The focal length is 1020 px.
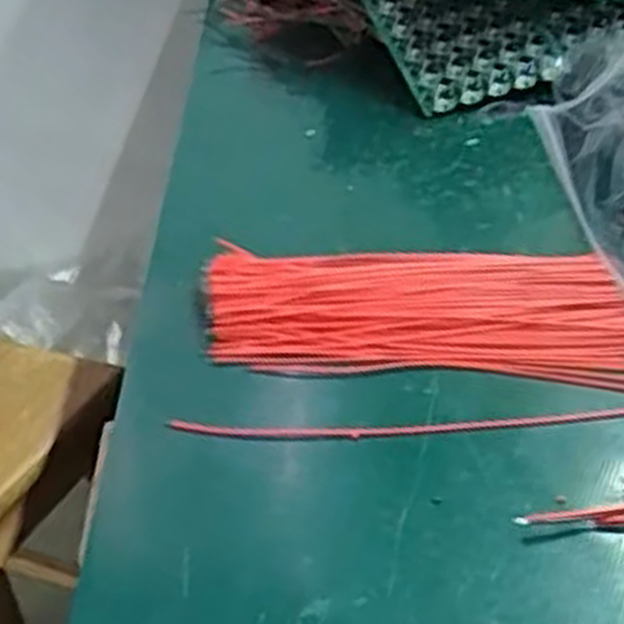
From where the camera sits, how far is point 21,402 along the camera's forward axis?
0.77 metres

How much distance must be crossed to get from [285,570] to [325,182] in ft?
0.98

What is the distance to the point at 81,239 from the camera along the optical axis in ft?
5.64

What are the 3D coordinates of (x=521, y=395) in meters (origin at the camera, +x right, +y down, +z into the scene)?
(0.079, 0.032, 0.385)

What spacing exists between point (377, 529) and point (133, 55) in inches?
50.07

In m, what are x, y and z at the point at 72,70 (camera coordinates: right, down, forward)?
(-0.356, -0.358, 1.525)

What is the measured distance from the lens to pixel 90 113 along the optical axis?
5.139 feet

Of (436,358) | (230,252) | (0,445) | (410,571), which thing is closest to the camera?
(410,571)

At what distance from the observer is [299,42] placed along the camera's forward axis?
74.6 cm

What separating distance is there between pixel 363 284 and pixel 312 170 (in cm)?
18.1

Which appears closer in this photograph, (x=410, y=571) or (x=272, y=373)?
(x=410, y=571)

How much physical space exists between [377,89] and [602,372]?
0.32m

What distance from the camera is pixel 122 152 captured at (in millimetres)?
1632

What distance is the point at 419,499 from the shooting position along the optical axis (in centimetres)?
34.5

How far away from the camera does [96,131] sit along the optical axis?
1589 millimetres

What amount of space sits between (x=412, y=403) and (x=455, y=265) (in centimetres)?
8.0

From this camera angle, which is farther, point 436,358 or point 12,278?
point 12,278

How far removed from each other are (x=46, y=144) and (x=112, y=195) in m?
0.14

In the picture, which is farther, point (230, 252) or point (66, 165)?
point (66, 165)

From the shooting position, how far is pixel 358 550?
330 millimetres

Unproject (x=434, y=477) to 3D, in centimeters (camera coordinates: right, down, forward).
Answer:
(4.2, 5.7, 35.5)

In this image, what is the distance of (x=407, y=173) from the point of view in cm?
55.4

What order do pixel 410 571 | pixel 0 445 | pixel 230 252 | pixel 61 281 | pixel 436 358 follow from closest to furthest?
pixel 410 571, pixel 436 358, pixel 230 252, pixel 0 445, pixel 61 281
